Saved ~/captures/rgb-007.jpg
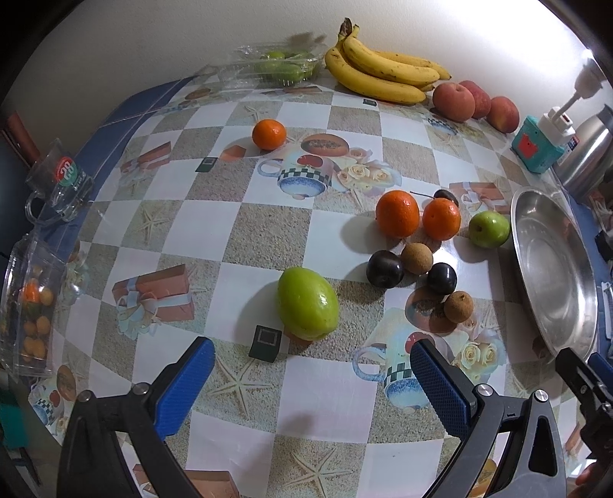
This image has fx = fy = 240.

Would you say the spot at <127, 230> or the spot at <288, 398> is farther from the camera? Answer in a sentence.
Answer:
Between the spot at <127, 230> and the spot at <288, 398>, the greater distance from the camera belongs to the spot at <127, 230>.
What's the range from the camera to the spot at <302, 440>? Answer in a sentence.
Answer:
Along the camera's viewing axis, the spot at <302, 440> is 13.5 cm out.
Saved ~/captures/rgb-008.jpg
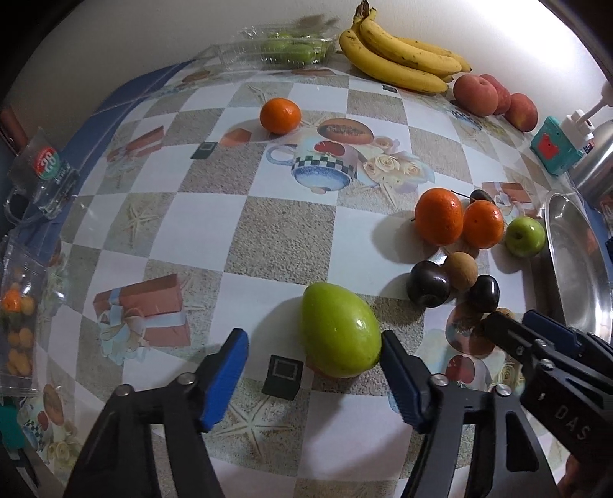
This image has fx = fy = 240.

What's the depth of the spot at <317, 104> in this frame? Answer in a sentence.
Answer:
Measured from the camera, the spot at <317, 104> is 20.8 cm away.
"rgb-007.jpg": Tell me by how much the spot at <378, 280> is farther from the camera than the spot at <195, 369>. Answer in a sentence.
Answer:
The spot at <378, 280> sits deeper in the scene than the spot at <195, 369>, by 7.7 cm.
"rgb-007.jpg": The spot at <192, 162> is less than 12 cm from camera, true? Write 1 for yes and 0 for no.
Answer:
0
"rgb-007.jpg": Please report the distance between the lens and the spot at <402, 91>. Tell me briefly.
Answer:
The scene depth at the spot at <402, 91> is 25.8 cm.
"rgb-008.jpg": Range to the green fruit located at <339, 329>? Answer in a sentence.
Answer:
The distance between the lens and the green fruit located at <339, 329> is 10.2 cm.
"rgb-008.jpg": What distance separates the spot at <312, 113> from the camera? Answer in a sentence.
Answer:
Seen from the camera, the spot at <312, 113> lies at a depth of 20.2 cm.
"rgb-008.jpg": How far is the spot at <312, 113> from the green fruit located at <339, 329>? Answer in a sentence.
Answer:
The estimated distance from the green fruit located at <339, 329> to the spot at <312, 113> is 21.2 cm.
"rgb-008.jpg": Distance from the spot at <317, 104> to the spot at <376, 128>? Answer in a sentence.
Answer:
The spot at <376, 128> and the spot at <317, 104> are 7.0 cm apart.
